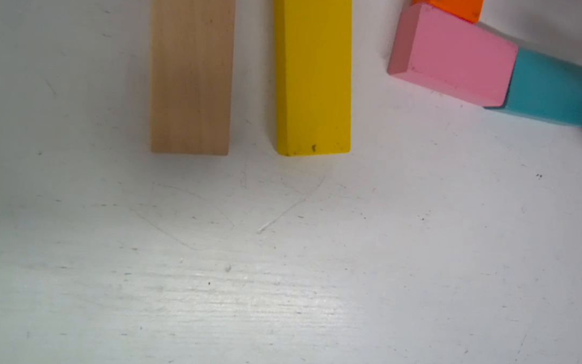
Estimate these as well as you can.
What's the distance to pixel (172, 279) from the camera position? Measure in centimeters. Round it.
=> 15
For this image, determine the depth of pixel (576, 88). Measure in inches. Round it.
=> 7
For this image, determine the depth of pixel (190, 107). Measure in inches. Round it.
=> 5
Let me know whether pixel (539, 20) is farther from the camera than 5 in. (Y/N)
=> Y
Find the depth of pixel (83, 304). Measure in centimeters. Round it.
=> 14
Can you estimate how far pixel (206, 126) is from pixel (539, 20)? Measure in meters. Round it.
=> 0.18
